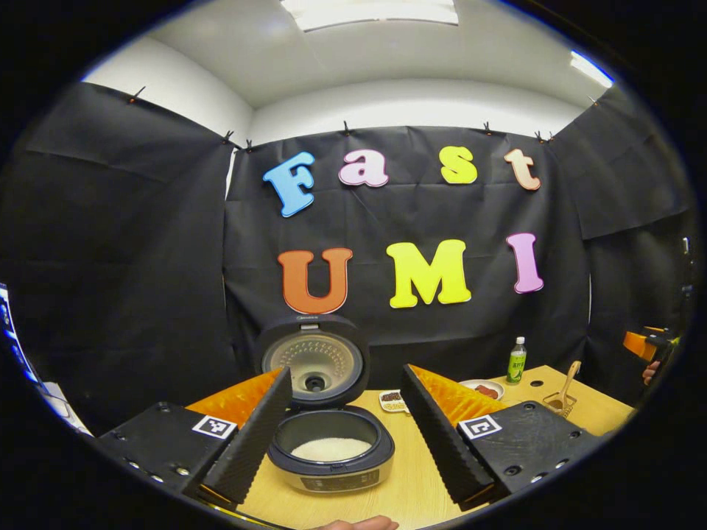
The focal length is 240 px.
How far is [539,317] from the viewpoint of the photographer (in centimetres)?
72.3

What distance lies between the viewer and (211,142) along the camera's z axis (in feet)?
2.966

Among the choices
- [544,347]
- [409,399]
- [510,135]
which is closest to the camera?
[409,399]

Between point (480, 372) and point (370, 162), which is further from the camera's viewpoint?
point (370, 162)

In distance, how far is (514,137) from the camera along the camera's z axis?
33.74 inches

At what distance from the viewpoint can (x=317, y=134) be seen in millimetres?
1052

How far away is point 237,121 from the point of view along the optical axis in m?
1.497

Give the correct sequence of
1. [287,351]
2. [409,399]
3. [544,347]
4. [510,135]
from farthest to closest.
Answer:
[510,135]
[544,347]
[287,351]
[409,399]

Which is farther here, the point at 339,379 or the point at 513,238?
the point at 513,238

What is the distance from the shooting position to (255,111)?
163.2 centimetres

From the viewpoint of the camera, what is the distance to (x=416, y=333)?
2.707ft

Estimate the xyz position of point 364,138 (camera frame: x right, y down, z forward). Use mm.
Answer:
(54, -717, 1018)

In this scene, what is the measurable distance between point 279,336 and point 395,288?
0.596 metres

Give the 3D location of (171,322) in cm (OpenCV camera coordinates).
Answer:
(-68.5, 24.3, 66.6)

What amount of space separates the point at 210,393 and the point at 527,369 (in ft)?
4.396

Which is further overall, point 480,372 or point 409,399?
point 480,372

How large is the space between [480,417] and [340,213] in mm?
948

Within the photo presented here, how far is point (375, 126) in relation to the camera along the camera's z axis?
1068 millimetres

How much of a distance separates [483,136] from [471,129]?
73 mm

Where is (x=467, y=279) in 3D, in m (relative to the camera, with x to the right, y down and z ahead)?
(0.441, 0.062, 0.834)

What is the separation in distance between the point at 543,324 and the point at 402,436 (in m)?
0.757

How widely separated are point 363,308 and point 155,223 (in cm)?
91.0

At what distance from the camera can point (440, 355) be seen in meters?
0.792
